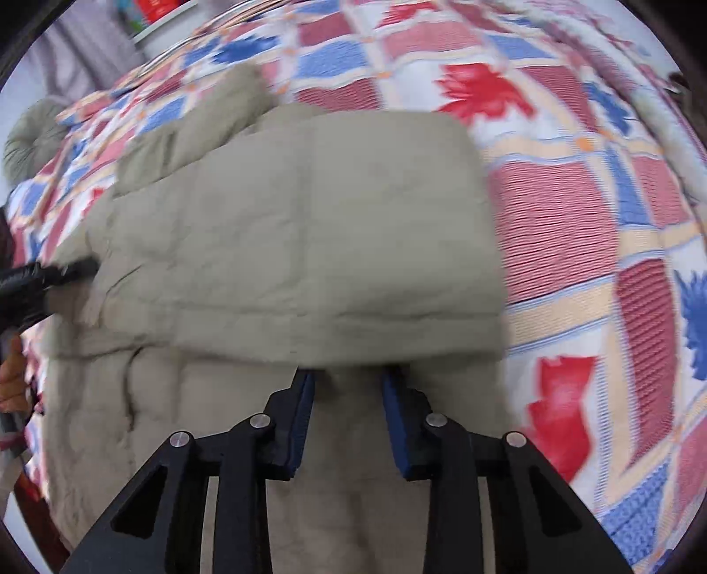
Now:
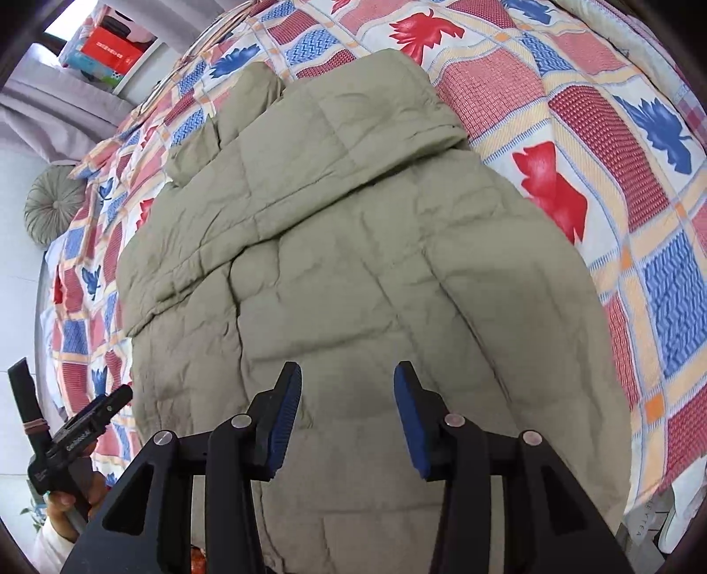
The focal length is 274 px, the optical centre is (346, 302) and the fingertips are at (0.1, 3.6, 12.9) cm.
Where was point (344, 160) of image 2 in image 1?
[295, 292]
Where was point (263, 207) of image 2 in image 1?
[174, 301]
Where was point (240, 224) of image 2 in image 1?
[148, 305]
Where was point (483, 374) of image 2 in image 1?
out of view
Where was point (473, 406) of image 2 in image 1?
out of view
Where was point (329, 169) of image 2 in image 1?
[267, 302]
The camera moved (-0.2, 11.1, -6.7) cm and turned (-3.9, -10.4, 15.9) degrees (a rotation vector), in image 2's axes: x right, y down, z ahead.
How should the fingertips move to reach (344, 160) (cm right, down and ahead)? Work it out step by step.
In image 1: (295, 292)
Lens distortion: too large to triangulate
Estimated depth ≈ 19.8 cm
Right of the camera ≈ -0.1 cm
Down from the camera ≈ -11.4 cm
From the fingertips = (right, down, depth) − fingertips = (-0.1, -11.4, 19.8) − (0.1, 3.6, 12.9) = (-0.2, -15.0, 6.9) cm
Is that point where the fingertips would close? no
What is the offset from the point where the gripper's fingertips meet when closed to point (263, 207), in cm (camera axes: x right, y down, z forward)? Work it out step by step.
In image 1: (174, 301)
Lens distortion: too large to triangulate
Estimated depth ≈ 22.8 cm
Right of the camera ≈ -7.5 cm
Down from the camera ≈ -8.6 cm
From the fingertips = (right, down, depth) − fingertips = (-7.5, -8.6, 22.8) − (0.1, 3.6, 12.9) = (-7.6, -12.2, 9.9) cm
Is that point where the fingertips would close? no
